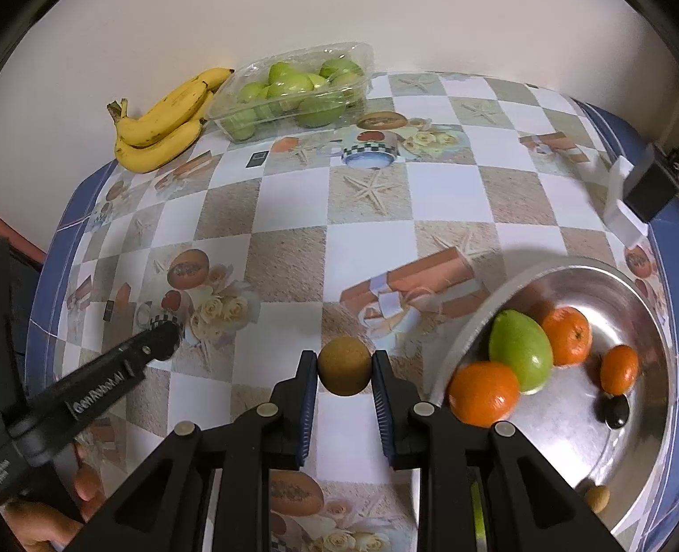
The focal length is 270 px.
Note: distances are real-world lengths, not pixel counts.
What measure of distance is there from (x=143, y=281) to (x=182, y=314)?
8.0 cm

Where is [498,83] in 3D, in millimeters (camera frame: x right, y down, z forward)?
(213, -264, 252)

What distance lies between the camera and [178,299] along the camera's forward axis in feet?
0.705

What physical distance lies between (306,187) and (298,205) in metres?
0.020

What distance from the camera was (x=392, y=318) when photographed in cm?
17.5

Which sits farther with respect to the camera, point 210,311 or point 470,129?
point 470,129

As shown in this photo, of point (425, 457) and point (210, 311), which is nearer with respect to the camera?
point (425, 457)

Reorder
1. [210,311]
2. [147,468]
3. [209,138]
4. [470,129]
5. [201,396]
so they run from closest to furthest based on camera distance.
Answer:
1. [147,468]
2. [201,396]
3. [210,311]
4. [470,129]
5. [209,138]

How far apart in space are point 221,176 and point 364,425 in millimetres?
273

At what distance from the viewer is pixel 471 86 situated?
0.257 m

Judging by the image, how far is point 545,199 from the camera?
0.186 m

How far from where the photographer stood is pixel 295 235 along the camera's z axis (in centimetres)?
21.4

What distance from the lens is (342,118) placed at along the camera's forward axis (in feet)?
0.862

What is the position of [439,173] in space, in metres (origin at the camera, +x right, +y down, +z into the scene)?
(0.086, -0.089, 0.212)

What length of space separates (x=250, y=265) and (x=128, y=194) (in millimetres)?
294

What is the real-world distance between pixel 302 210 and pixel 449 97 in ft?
0.749

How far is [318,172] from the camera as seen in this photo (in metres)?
0.234

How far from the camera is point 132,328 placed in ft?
0.704

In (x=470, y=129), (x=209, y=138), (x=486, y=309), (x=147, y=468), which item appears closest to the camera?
(x=147, y=468)

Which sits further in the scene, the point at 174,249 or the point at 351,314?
the point at 174,249

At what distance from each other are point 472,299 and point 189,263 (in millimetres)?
239

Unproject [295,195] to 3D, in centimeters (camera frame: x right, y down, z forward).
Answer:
(-3.8, -7.1, 22.9)

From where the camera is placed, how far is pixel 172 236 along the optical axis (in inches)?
9.64
